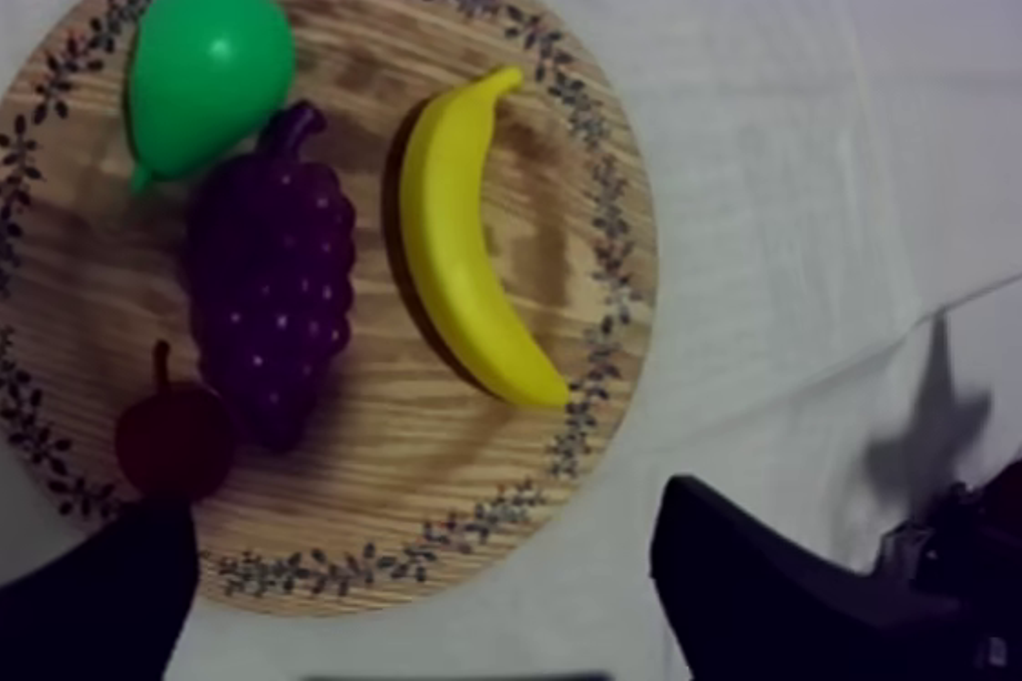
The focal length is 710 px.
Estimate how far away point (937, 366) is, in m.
0.412
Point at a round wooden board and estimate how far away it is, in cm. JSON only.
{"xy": [430, 472], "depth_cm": 32.5}
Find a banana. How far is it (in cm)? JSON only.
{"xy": [472, 315], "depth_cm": 28.6}
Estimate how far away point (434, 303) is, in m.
0.293
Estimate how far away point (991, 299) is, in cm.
42.7
